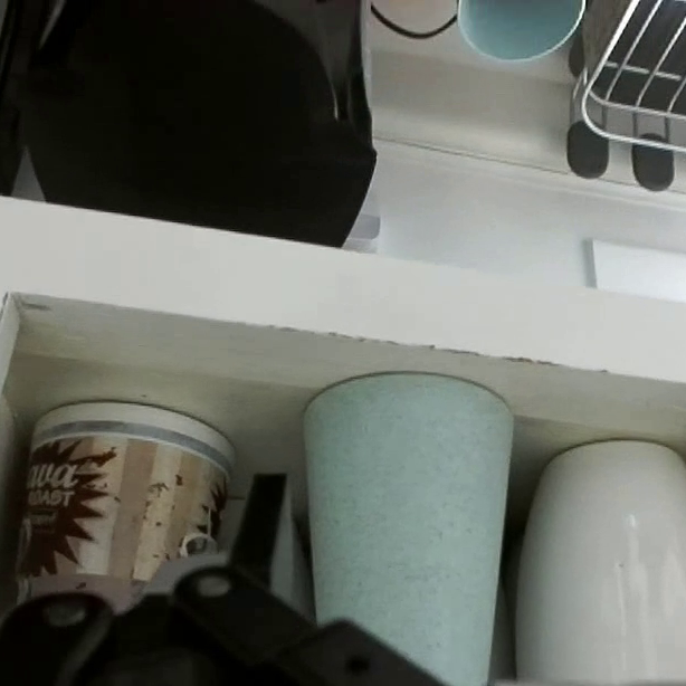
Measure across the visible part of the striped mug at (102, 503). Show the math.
Actual span ≈ 8.2 cm
Edges: (25, 498), (223, 512)
Apparent span = sqrt((223 - 25)^2 + (512 - 498)^2) = 198 px
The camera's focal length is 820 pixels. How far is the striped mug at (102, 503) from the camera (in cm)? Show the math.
Distance = focal length * actual span / apparent span = 820 * 8.2 / 198 = 34.0 cm
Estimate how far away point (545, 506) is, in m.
0.358
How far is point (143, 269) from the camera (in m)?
0.285
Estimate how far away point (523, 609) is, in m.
0.357
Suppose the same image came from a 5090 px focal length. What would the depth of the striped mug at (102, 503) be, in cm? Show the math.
Distance = focal length * actual span / apparent span = 5090 * 8.2 / 198 = 210.8 cm
